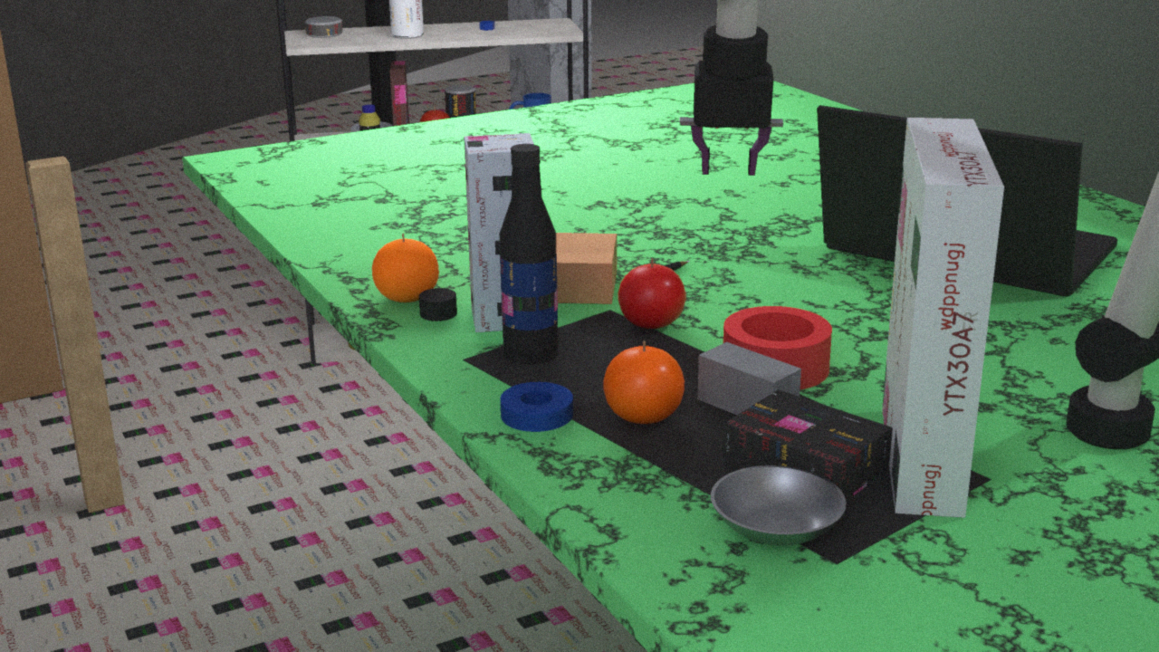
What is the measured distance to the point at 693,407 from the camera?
4.526ft

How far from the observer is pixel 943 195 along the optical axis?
1072 millimetres

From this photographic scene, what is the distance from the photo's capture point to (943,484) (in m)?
1.171

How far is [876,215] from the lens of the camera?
67.80 inches

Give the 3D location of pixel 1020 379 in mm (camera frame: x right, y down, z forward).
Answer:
(457, 56, 1431)

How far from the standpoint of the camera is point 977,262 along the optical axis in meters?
1.090

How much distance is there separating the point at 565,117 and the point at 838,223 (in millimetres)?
781

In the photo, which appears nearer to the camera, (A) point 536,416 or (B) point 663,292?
(A) point 536,416

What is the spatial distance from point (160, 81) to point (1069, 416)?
4425 millimetres

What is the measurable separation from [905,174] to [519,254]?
407 mm

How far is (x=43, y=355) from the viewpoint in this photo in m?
3.205

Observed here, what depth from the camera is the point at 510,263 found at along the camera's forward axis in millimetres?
1436

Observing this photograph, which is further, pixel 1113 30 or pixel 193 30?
pixel 193 30

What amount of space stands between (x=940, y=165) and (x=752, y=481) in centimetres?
31.3

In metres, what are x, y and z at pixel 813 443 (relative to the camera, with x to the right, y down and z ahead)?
(0.206, 0.103, 1.216)

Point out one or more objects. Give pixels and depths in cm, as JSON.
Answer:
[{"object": "box", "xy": [940, 312], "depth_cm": 111.1}, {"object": "block", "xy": [742, 378], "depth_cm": 134.2}]

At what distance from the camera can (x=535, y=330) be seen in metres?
1.461

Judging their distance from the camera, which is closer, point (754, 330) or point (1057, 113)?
point (754, 330)
